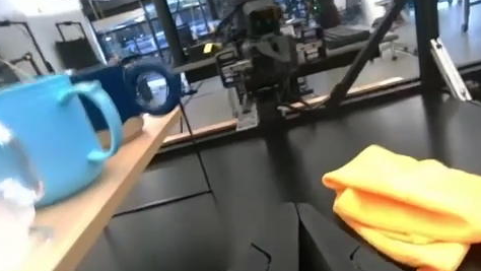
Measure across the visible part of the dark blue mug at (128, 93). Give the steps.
Real span ≈ 5.9 cm
Opposite edges: (124, 65), (132, 117)
Apparent span = √((132 - 124)² + (117 - 65)²) = 53 px
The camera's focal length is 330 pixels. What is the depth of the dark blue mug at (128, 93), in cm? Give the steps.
Depth = focal length · real span / apparent span = 330 · 5.9 / 53 = 36.7 cm
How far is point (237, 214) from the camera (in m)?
0.449
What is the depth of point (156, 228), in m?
0.472
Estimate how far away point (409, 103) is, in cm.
65.4
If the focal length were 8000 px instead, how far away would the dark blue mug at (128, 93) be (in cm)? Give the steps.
Depth = focal length · real span / apparent span = 8000 · 5.9 / 53 = 890.6 cm
